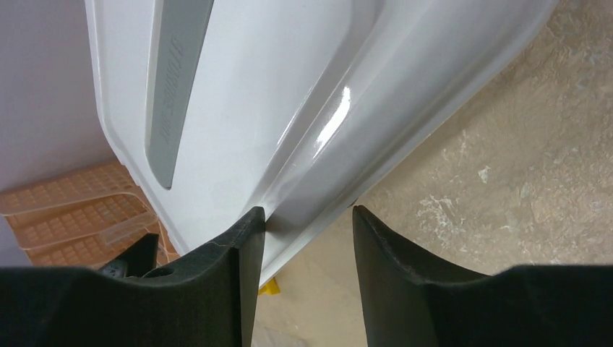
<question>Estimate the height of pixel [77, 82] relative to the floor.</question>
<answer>Its height is 12.3 cm.</answer>
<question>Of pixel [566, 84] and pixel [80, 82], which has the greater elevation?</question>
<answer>Pixel [80, 82] is higher.</answer>
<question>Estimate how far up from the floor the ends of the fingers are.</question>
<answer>The drop is 14.4 cm.</answer>
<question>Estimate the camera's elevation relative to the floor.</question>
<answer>The camera is at 23.5 cm.</answer>
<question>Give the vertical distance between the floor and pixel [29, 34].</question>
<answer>It's 16.5 cm up.</answer>
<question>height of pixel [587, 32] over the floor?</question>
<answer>Its height is 0.0 cm.</answer>
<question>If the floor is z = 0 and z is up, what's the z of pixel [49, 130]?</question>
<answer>Its height is 17.1 cm.</answer>
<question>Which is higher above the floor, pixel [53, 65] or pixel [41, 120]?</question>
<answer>Pixel [41, 120] is higher.</answer>
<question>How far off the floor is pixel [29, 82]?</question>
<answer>It's 17.8 cm up.</answer>
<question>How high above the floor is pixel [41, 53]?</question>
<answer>Its height is 15.8 cm.</answer>
